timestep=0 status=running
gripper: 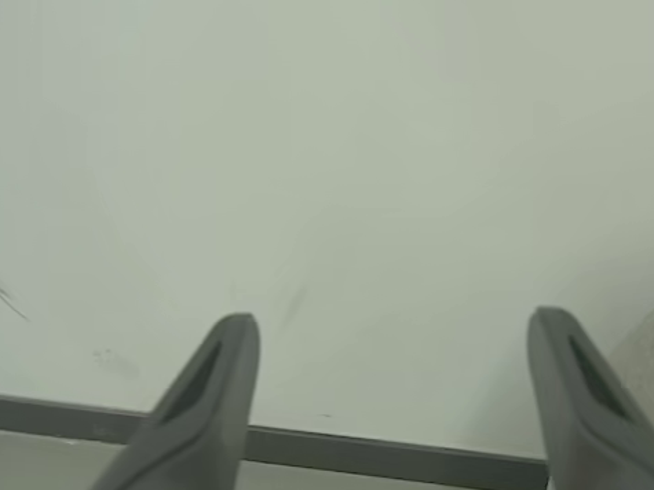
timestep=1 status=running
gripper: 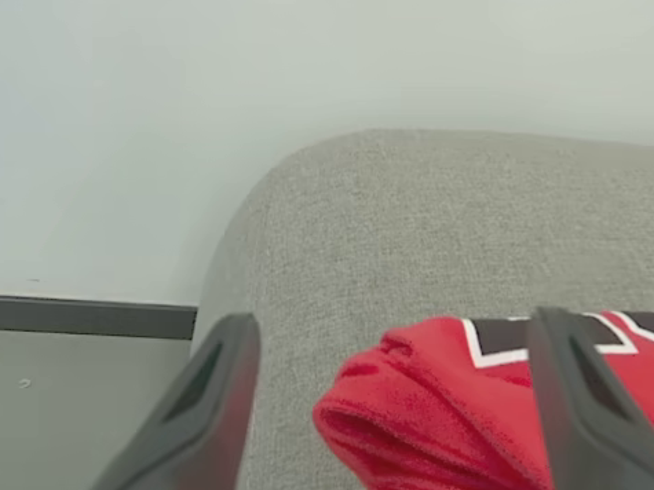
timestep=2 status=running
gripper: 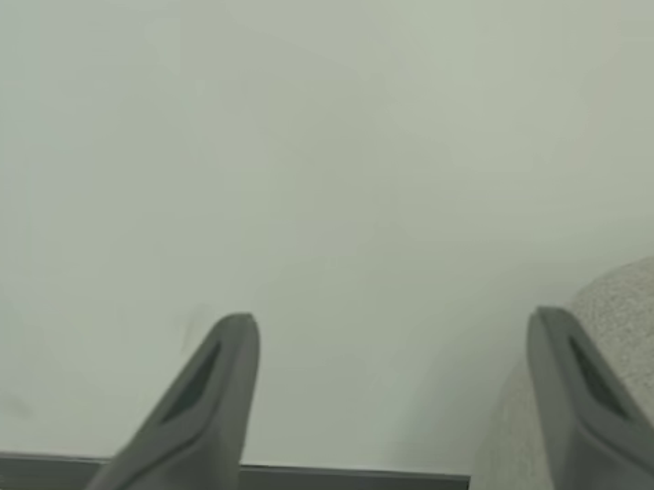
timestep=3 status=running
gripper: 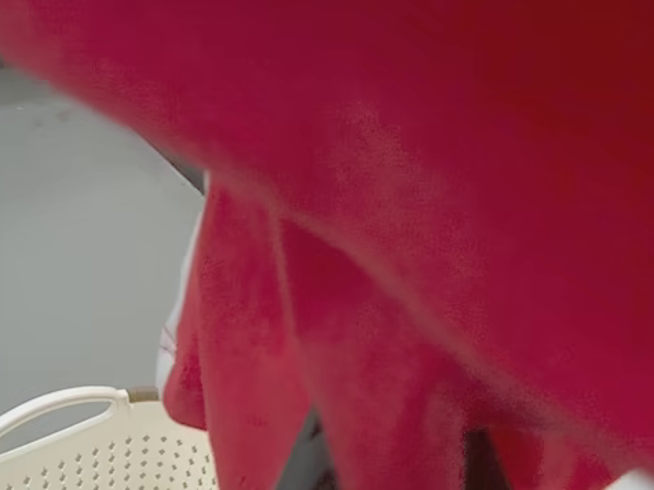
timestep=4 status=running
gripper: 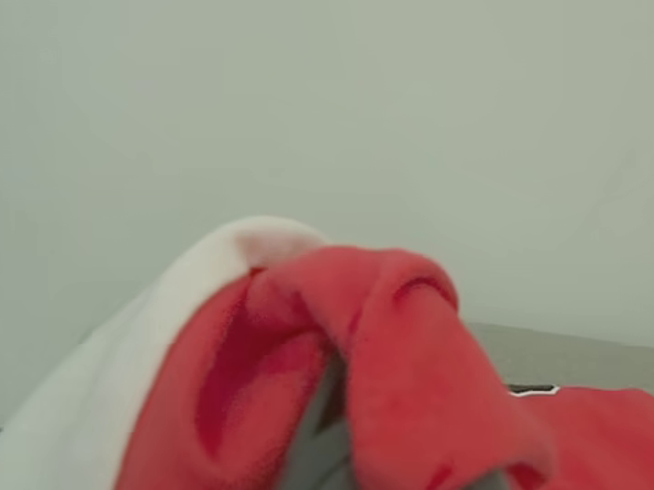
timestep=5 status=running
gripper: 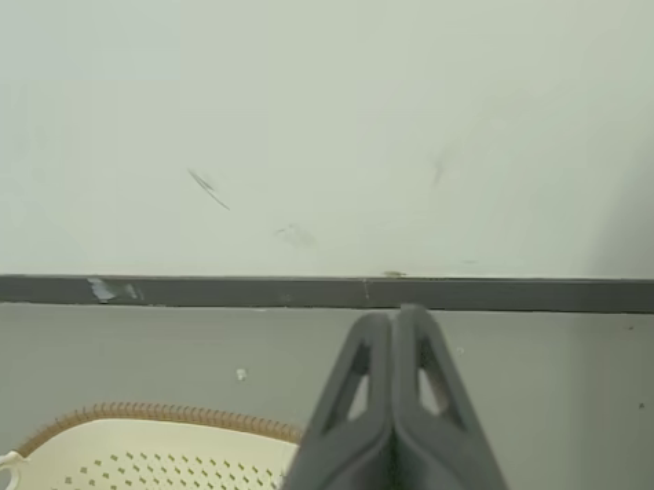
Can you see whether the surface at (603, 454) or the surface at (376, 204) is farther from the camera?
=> The surface at (376, 204).
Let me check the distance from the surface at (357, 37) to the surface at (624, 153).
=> About 24.8 centimeters.
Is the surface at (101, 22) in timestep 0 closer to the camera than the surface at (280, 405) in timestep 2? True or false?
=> True.
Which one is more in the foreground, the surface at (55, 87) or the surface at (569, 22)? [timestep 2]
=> The surface at (569, 22).
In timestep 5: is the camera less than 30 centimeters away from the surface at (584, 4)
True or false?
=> False.
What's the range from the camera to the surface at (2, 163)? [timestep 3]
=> About 92.2 centimeters.
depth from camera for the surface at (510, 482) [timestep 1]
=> About 12.0 centimeters.
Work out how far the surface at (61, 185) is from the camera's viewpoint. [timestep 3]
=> About 91.7 centimeters.
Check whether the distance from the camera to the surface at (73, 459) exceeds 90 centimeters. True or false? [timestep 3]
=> False.
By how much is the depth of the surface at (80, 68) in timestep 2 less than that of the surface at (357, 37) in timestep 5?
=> 20.6 centimeters.
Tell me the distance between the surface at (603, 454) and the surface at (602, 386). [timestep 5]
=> About 8.0 centimeters.
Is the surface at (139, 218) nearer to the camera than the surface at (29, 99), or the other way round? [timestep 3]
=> The surface at (139, 218).
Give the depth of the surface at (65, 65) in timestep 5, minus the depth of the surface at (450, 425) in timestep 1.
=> 56.1 centimeters.
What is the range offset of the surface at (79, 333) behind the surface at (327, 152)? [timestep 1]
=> About 30.2 centimeters.
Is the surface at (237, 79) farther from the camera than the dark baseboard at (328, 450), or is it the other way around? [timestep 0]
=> The dark baseboard at (328, 450).
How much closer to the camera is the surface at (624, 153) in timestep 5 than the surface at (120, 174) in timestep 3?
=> 38.5 centimeters.
